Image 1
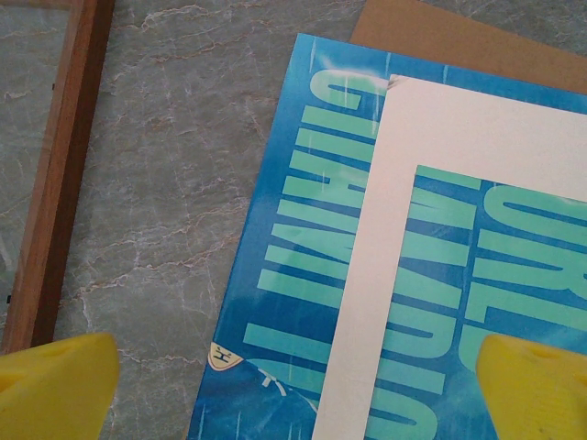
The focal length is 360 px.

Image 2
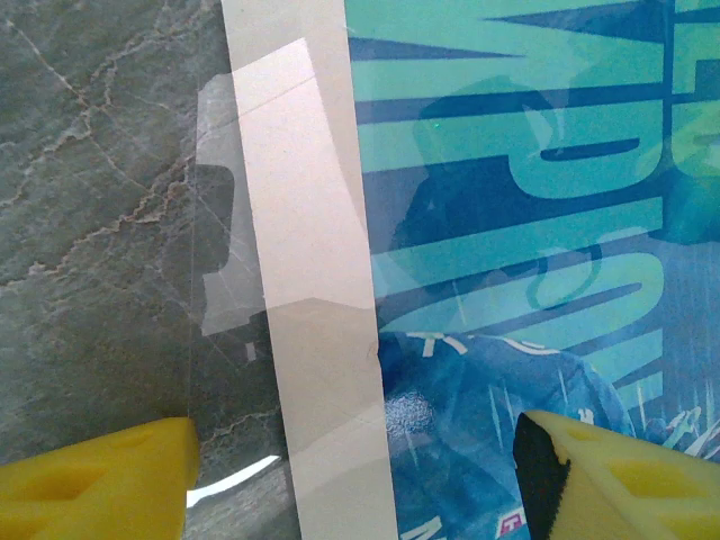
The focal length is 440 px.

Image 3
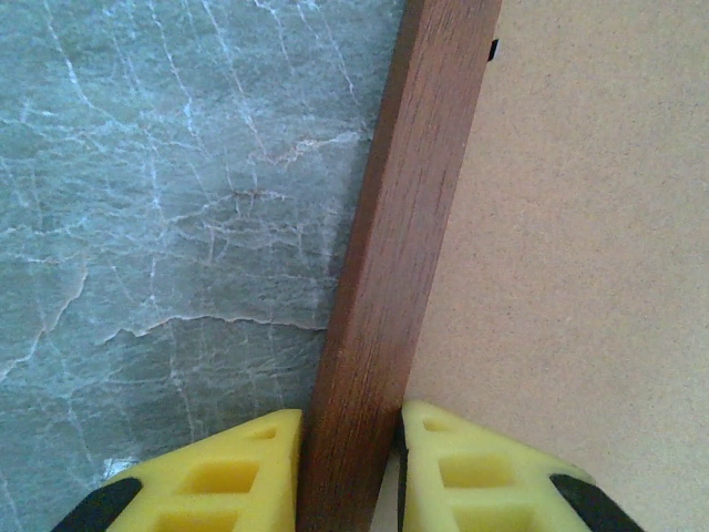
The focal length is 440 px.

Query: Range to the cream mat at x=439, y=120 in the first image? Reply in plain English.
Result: 203 millimetres.
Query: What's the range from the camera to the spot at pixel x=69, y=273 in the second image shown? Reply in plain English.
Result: Somewhere near 84 millimetres.
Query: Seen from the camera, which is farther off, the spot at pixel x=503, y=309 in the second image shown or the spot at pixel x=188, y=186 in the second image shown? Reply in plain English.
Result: Farther: the spot at pixel x=503, y=309 in the second image shown
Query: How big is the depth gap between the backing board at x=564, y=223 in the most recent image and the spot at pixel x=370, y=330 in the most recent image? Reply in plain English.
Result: Just about 20 millimetres.
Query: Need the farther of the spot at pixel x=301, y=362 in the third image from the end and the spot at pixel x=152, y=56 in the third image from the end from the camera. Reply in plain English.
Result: the spot at pixel x=152, y=56 in the third image from the end
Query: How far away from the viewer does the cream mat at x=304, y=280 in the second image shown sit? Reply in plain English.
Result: Maybe 98 millimetres.
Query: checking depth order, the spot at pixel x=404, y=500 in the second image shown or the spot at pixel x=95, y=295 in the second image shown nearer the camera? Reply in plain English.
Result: The spot at pixel x=95, y=295 in the second image shown is closer.
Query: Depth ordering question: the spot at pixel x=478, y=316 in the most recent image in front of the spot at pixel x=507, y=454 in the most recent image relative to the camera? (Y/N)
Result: N
